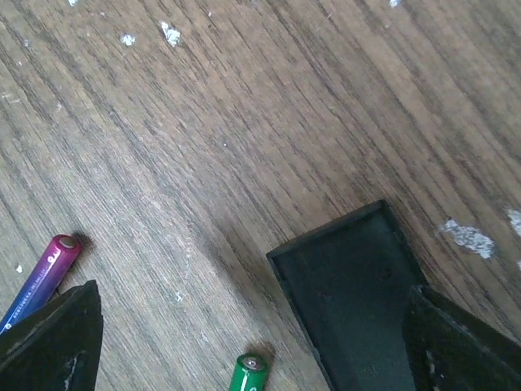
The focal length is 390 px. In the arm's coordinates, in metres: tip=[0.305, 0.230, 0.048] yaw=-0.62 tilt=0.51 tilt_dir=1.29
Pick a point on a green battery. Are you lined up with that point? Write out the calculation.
Green battery: pixel (248, 378)
Spot straight below the gripper: (284, 280)
Error right in the picture ≈ -0.011 m
Error up in the picture ≈ -0.030 m
Picture right, in the arm's axes = (cos(yaw), sin(yaw)) = (cos(-0.62), sin(-0.62)) = (0.814, -0.581)
Picture up, in the arm's axes = (-sin(yaw), cos(yaw)) = (0.581, 0.814)
Move = error right * picture right + error up * picture up = -0.011 * (0.814, -0.581) + (-0.030) * (0.581, 0.814) = (-0.026, -0.018) m
Target = tip + move = (0.305, 0.230) + (-0.026, -0.018) = (0.279, 0.212) m
Distance to move = sqrt((-0.026)^2 + (-0.018)^2) = 0.032 m
Lined up (within 0.02 m)? 0.032 >= 0.02, so no
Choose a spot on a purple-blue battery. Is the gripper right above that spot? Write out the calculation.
Purple-blue battery: pixel (64, 248)
Spot straight below the gripper: (284, 280)
Error right in the picture ≈ -0.078 m
Error up in the picture ≈ 0.007 m
Picture right, in the arm's axes = (cos(yaw), sin(yaw)) = (cos(-0.62), sin(-0.62)) = (0.814, -0.581)
Picture up, in the arm's axes = (-sin(yaw), cos(yaw)) = (0.581, 0.814)
Move = error right * picture right + error up * picture up = -0.078 * (0.814, -0.581) + 0.007 * (0.581, 0.814) = (-0.059, 0.051) m
Target = tip + move = (0.305, 0.230) + (-0.059, 0.051) = (0.246, 0.281) m
Distance to move = sqrt((-0.059)^2 + 0.051^2) = 0.078 m
Lined up (within 0.02 m)? 0.078 >= 0.02, so no
